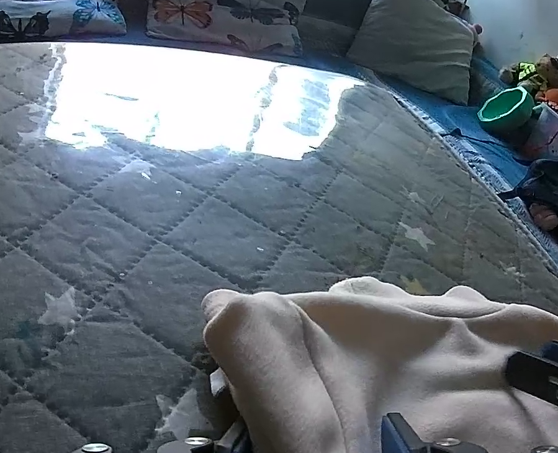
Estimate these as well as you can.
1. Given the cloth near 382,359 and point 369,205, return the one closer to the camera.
The cloth near 382,359.
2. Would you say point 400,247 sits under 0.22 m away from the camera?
No.
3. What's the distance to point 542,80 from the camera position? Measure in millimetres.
1850 mm.
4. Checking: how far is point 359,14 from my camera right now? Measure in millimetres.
1897 mm.
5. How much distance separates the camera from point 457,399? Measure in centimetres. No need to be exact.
18 cm.
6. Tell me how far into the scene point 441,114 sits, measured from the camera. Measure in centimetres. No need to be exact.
170 cm.
